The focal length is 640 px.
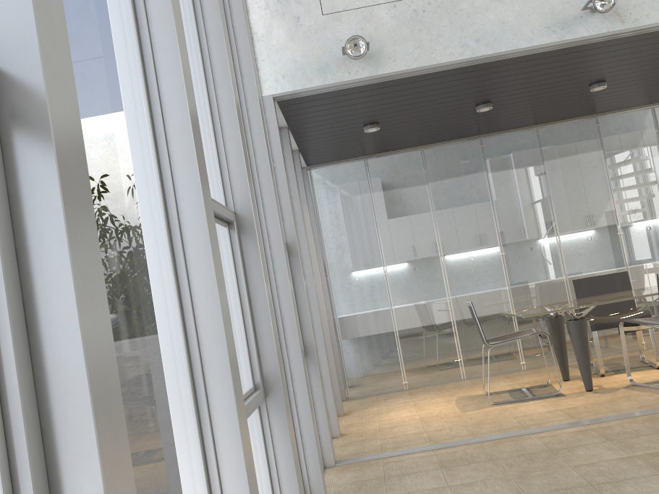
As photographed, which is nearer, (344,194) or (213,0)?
(213,0)

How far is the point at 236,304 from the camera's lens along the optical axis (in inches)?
105

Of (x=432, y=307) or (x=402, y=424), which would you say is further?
(x=432, y=307)

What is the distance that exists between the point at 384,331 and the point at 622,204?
3035mm

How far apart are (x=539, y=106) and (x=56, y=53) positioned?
6063mm

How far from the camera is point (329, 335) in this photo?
20.9 ft

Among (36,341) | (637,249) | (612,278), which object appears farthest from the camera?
(637,249)

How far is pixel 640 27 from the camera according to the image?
15.0ft

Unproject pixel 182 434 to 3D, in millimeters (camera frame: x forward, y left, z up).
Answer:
(1669, 383, -488)

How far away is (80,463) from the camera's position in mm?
925

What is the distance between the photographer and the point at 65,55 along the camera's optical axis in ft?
3.48

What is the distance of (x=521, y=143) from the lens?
7.34m

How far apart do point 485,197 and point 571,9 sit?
290cm

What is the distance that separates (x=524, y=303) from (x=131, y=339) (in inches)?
249

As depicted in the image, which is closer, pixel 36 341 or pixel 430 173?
pixel 36 341

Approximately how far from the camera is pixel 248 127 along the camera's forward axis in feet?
12.3

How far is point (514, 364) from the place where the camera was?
7.14 metres

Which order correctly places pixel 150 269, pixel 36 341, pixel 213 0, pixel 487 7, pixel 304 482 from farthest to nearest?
pixel 487 7 → pixel 304 482 → pixel 213 0 → pixel 150 269 → pixel 36 341

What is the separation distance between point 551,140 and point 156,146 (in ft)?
20.7

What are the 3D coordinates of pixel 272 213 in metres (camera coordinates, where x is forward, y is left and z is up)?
(3.71, 0.33, 0.19)

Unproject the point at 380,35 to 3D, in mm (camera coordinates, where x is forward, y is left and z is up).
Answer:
(4682, -369, 1536)

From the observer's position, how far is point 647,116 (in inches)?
287

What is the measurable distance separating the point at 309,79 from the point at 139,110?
9.96ft
